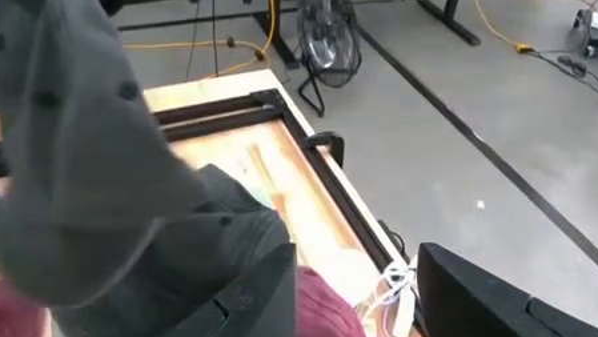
Of the two, point (81,229) and point (374,81), which is closest to the camera?
Answer: Between point (81,229) and point (374,81), the one that comes first in depth is point (81,229).
Of the two, point (421,25) and point (470,232), which is closest to the camera?
Answer: Between point (421,25) and point (470,232), the one that comes first in depth is point (470,232).
Of the two, point (425,247) and point (136,300), which is closest to the camera?
Answer: Between point (425,247) and point (136,300), the one that comes first in depth is point (425,247).
camera to point (300,157) distance pls
Answer in meters.
Answer: Point (300,157) lies at roughly 0.778 m from the camera.
